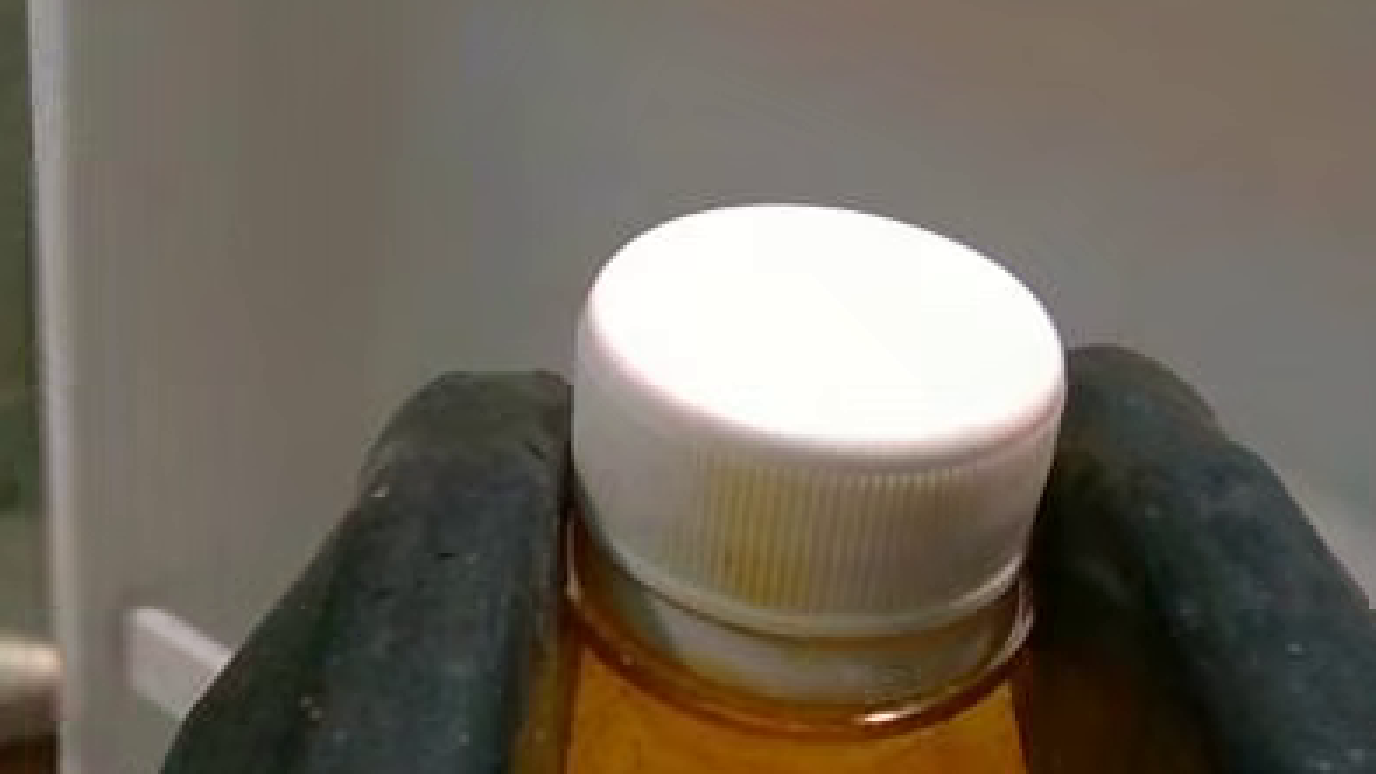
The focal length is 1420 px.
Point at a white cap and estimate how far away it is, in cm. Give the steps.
Location: (817, 390)
Edges: (575, 453), (1052, 453)
Size in pixels = 1052 - 575 = 477 px
Real size ≈ 2.6 cm
Depth = focal length × real size / size in pixels = 1420 × 2.6 / 477 = 7.7 cm
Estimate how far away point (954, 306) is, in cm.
8.2
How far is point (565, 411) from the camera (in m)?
0.083
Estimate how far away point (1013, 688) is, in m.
0.082
